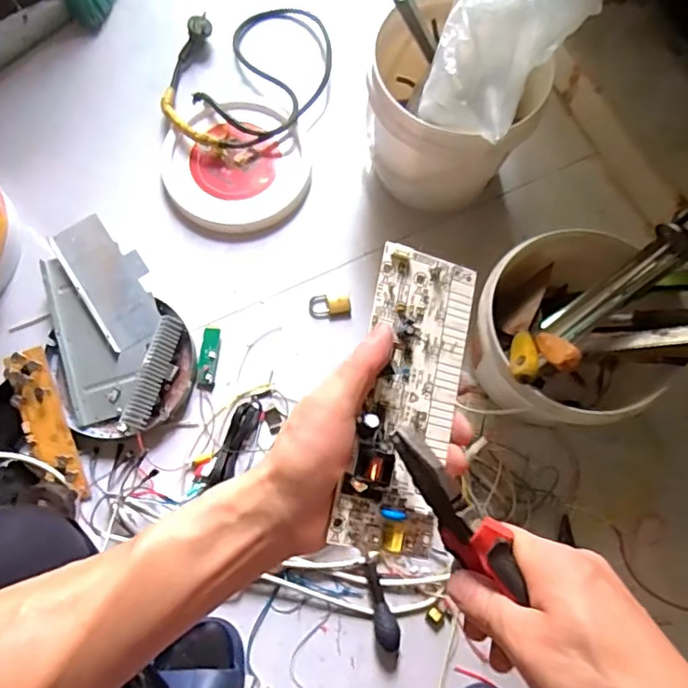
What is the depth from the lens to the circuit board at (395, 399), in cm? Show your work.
Edges: (435, 256), (377, 550)
Physical size across the view ≈ 18.8 cm
Size in the image = √((435 - 377)² + (550 - 256)²) = 300 px
Focal length ≈ 570 px
Depth = focal length · physical size / size in the image = 570 · 18.8 / 300 = 35.7 cm
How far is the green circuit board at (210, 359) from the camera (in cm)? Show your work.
Edges: (213, 327), (203, 390)
Physical size across the view ≈ 9.0 cm
Size in the image = √((213 - 203)² + (390 - 327)²) = 64 px
Depth = focal length · physical size / size in the image = 570 · 9.0 / 64 = 80.2 cm
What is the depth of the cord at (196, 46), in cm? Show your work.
Edges: (170, 80), (329, 79)
Physical size across the view ≈ 25.7 cm
Size in the image = √((329 - 170)² + (80 - 79)²) = 159 px
Depth = focal length · physical size / size in the image = 570 · 25.7 / 159 = 92.1 cm
